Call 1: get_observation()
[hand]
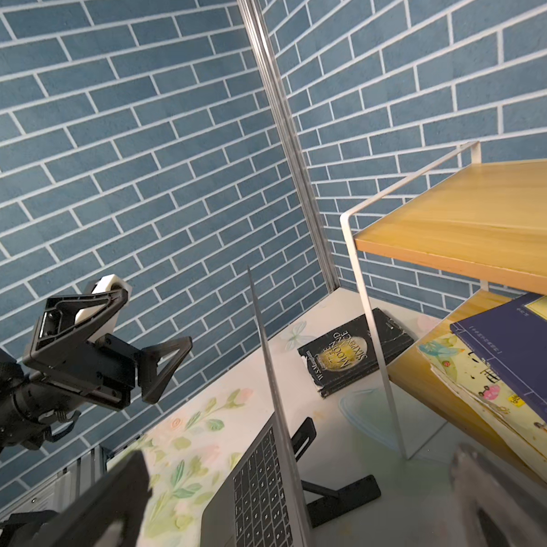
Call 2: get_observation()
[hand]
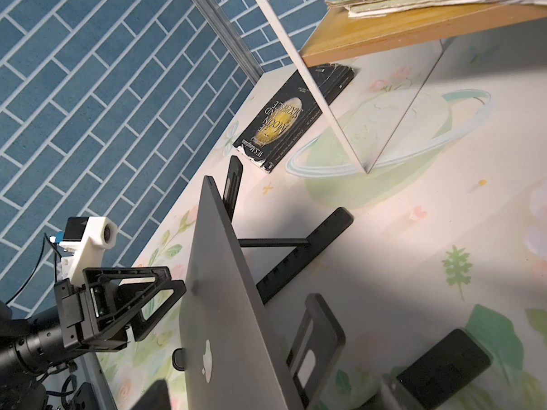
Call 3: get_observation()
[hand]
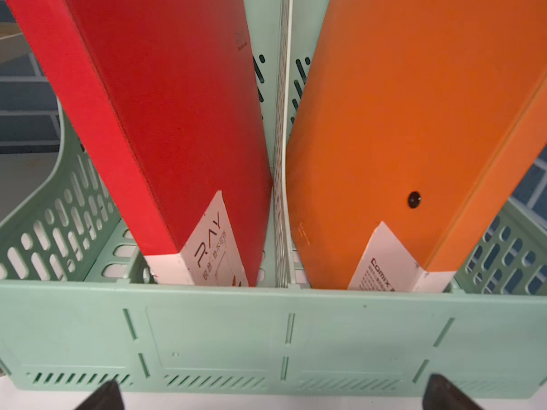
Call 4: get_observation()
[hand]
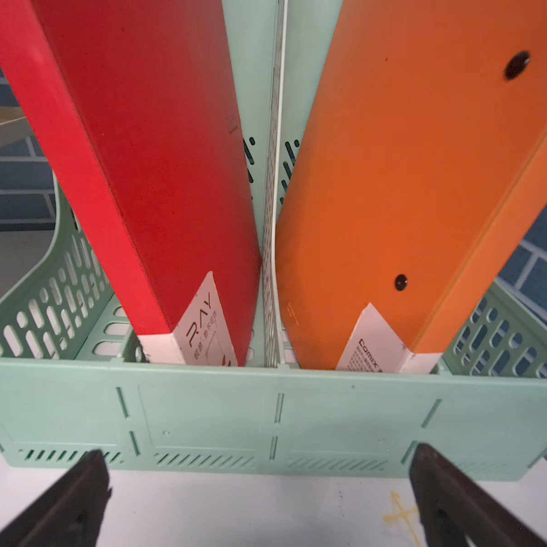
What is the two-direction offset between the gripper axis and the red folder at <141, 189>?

left 4.9 centimetres, up 6.2 centimetres

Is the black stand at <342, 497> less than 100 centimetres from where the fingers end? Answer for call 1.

yes

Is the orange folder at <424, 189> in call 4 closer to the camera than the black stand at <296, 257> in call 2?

yes

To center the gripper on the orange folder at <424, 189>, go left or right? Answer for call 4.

right

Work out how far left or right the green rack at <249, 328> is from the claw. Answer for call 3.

left 0.9 centimetres

